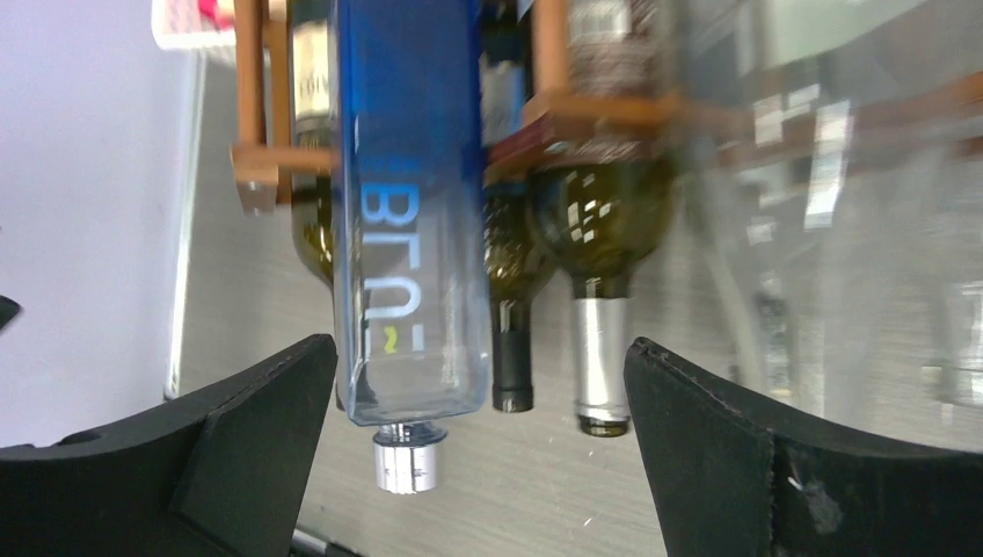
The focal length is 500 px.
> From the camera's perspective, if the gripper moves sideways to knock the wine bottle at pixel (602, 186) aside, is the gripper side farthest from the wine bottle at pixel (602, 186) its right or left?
left
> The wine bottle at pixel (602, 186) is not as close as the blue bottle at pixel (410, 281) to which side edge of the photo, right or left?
left
